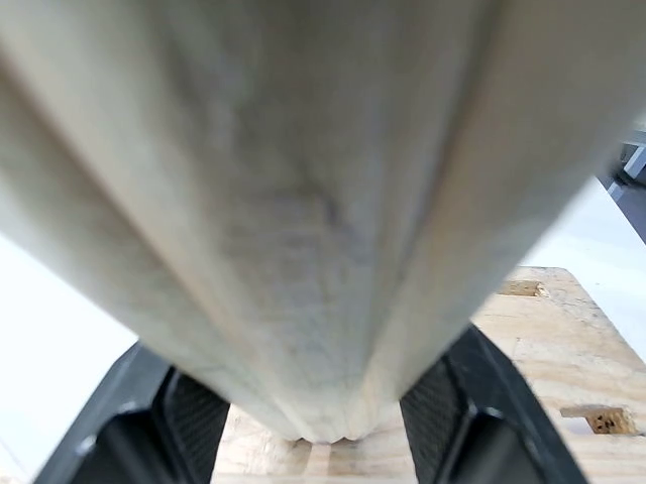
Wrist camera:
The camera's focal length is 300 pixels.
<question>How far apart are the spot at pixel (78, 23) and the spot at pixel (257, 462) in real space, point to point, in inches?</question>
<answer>Around 4.4 in, point to point.</answer>
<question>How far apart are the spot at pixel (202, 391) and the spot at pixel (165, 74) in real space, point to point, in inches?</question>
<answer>Around 2.4 in, point to point.</answer>
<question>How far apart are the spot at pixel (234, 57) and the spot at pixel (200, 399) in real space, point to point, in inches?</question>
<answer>Around 2.6 in, point to point.</answer>
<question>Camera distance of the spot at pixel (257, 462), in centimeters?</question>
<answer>It's about 9.7 cm away.</answer>
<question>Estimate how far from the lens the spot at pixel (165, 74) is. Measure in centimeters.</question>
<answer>It's roughly 3.0 cm from the lens.</answer>
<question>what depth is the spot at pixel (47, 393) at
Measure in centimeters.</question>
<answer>Looks like 14.6 cm.</answer>
